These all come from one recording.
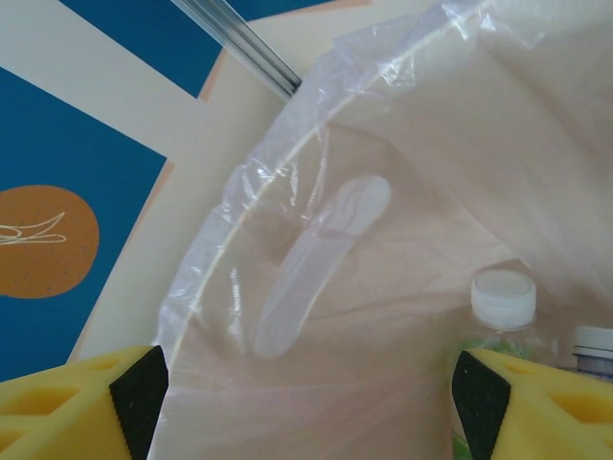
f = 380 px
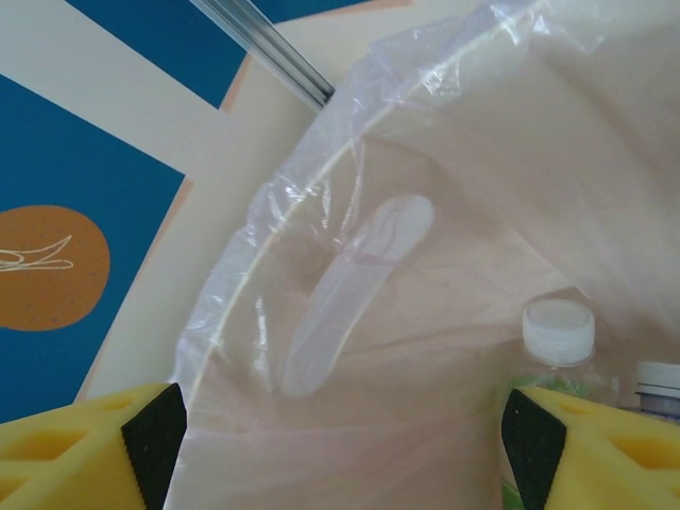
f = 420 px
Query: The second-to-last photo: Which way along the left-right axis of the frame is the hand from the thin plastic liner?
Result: left
